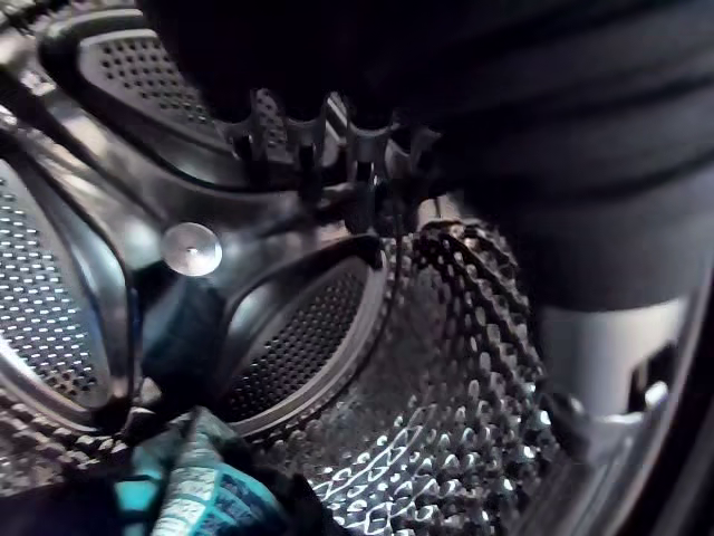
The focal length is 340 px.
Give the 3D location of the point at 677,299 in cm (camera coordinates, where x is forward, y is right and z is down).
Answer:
(7.6, 7.0, 0.5)

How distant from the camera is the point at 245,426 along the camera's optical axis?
448 mm

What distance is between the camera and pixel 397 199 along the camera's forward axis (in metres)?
0.11

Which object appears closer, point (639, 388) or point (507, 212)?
point (507, 212)

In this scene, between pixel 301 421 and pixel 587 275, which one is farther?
pixel 301 421

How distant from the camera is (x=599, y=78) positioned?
0.168 feet

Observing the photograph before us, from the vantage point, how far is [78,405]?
0.39 metres

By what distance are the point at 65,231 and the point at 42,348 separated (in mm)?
134

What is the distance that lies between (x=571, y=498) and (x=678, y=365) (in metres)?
0.10

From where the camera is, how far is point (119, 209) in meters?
0.36

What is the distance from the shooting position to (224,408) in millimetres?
451

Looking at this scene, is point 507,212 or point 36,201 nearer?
point 507,212

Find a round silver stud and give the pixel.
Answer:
(190, 248)

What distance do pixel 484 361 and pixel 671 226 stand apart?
23.8cm

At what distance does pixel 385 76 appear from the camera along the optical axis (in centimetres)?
6.3

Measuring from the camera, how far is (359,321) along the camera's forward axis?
454 millimetres

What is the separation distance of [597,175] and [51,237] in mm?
482

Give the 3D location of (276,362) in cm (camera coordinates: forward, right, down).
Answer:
(46.9, -12.5, 11.6)
